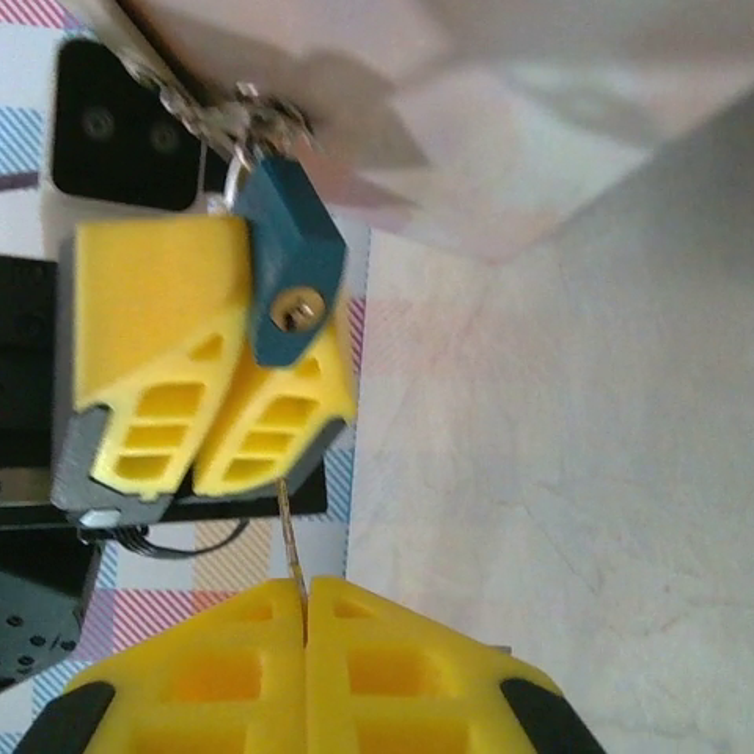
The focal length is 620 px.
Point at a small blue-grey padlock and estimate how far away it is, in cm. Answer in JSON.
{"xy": [299, 250], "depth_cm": 8.4}
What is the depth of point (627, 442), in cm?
20.6
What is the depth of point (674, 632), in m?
0.178
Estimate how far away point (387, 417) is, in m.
0.517
